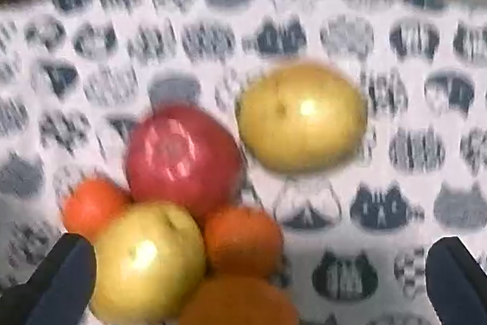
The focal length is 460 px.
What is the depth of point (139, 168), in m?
0.25
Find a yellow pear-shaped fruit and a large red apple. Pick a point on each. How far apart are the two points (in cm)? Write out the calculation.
Yellow pear-shaped fruit: pixel (302, 117), depth ≈ 25.7 cm
Large red apple: pixel (183, 157), depth ≈ 24.9 cm
Gap in the image plane ≈ 7.0 cm
Depth gap = 25.7 - 24.9 = 0.8 cm
Distance = sqrt(gap in the image plane^2 + depth gap^2) = sqrt(7.0^2 + 0.8^2) = 7.0 cm
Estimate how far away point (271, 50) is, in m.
0.35
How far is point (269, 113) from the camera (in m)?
0.27
